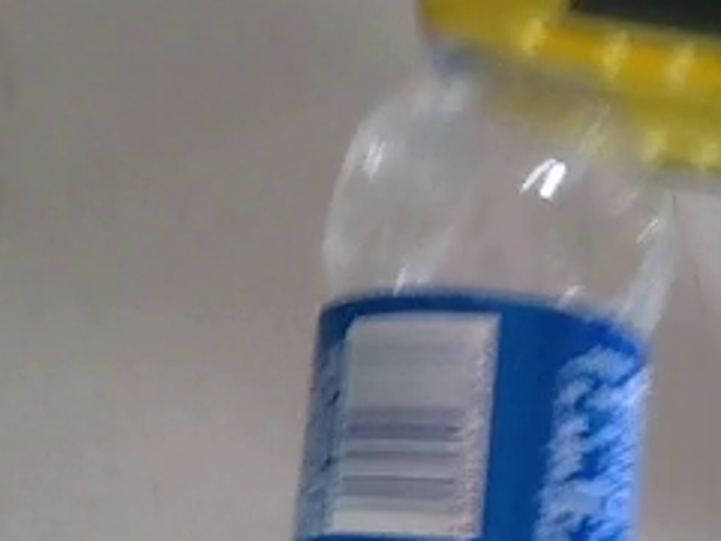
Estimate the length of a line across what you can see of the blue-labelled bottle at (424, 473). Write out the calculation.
True span ≈ 5.1 cm
Endpoints: (304, 466), (634, 487)
Apparent span = sqrt((634 - 304)^2 + (487 - 466)^2) = 331 px
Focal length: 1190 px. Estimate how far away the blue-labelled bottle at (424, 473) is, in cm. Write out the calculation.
Depth = focal length * true span / apparent span = 1190 * 5.1 / 331 = 18.3 cm
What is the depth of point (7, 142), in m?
0.390
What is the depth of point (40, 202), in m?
0.388
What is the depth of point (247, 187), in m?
0.415
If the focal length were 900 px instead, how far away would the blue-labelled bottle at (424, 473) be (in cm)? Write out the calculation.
Depth = focal length * true span / apparent span = 900 * 5.1 / 331 = 13.9 cm
